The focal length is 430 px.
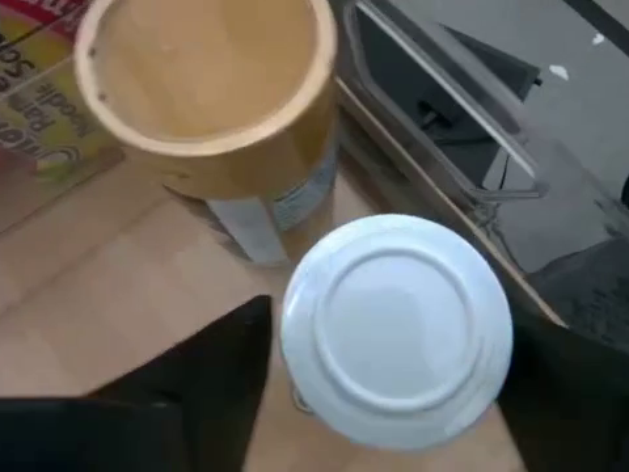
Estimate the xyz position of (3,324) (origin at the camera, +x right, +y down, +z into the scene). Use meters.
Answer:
(-0.144, 0.041, 0.200)

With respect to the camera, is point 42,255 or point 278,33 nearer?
point 278,33

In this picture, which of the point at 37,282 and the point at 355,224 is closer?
the point at 355,224

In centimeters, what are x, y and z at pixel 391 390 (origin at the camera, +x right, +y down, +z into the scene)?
(1.5, 3.0, 8.2)

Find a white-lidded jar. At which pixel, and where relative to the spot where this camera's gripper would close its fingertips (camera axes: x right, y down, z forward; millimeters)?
(397, 327), offset (2, -1, -24)

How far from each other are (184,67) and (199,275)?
0.388 feet

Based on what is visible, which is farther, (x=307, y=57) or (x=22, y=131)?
(x=22, y=131)

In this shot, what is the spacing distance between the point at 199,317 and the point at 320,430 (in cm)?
7.3

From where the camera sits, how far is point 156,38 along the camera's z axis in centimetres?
10.5

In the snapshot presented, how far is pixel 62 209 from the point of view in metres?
0.215

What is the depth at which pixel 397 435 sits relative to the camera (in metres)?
0.079

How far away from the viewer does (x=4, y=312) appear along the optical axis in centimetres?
20.2

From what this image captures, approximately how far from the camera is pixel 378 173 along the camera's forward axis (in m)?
0.211

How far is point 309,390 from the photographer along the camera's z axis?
0.082m

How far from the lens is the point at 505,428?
0.177 meters

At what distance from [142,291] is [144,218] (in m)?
0.036

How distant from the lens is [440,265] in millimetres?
84

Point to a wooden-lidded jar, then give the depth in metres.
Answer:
(210, 85), 0.102 metres
